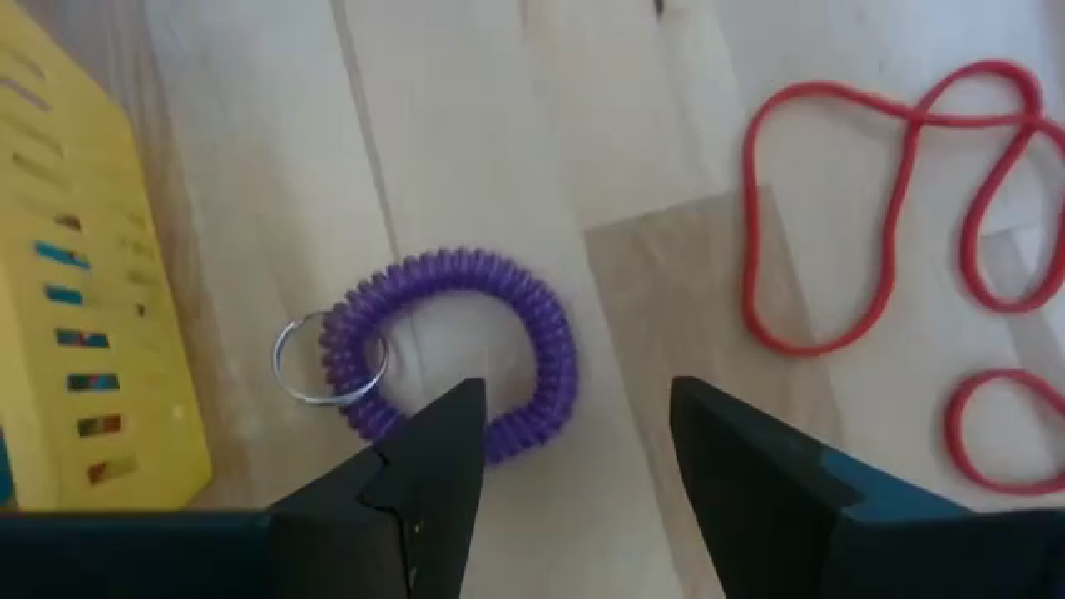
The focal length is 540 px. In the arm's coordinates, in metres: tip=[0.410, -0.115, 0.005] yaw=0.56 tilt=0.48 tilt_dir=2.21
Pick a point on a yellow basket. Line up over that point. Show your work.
Yellow basket: pixel (102, 423)
Going straight down, the gripper lands at: (583, 396)
Offset right in the picture ≈ -0.076 m
Offset up in the picture ≈ -0.003 m
Picture right, in the arm's axes = (cos(yaw), sin(yaw)) = (cos(0.56), sin(0.56)) = (0.847, 0.531)
Picture up, in the arm's axes = (-sin(yaw), cos(yaw)) = (-0.531, 0.847)
Move = offset right × picture right + offset up × picture up = -0.076 × (0.847, 0.531) + (-0.003) × (-0.531, 0.847) = (-0.063, -0.043) m
Goal = tip + move = (0.410, -0.115) + (-0.063, -0.043) = (0.347, -0.158) m
Distance to move = √((-0.063)² + (-0.043)²) = 0.076 m
Lined up before the move (within 0.02 m)? 0.076 ≥ 0.02, so no
